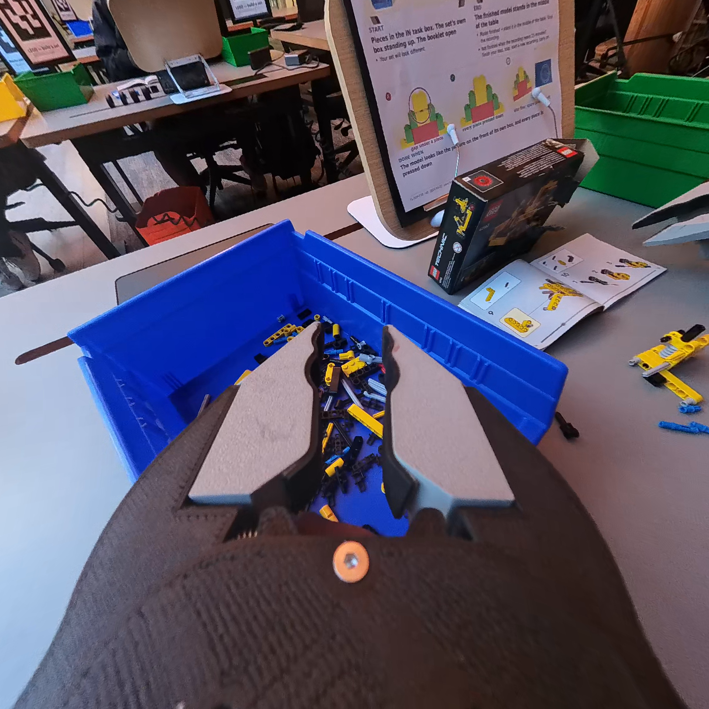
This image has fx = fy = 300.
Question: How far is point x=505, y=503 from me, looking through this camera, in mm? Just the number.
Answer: 63

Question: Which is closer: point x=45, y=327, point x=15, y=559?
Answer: point x=15, y=559

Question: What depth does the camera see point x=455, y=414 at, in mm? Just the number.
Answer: 84

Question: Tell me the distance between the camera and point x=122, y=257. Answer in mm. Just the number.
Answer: 480

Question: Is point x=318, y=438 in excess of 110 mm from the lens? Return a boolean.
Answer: False

